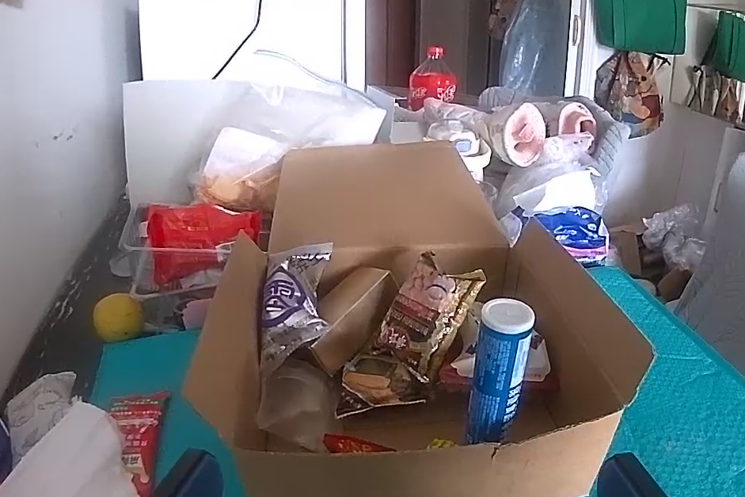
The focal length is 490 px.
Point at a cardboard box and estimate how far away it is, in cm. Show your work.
Location: (360, 300)
Edge pixels: (323, 298), (371, 331)
Span in the image = √((371 − 323)² + (331 − 298)²) = 58 px
Real span ≈ 5.1 cm
Distance from the camera = focal length × real span ÷ span in the image = 490 × 5.1 ÷ 58 = 43.1 cm
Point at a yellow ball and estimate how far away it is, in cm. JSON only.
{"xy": [119, 314], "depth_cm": 44.2}
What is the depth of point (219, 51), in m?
0.877
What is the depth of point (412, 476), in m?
0.260
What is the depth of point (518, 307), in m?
0.252
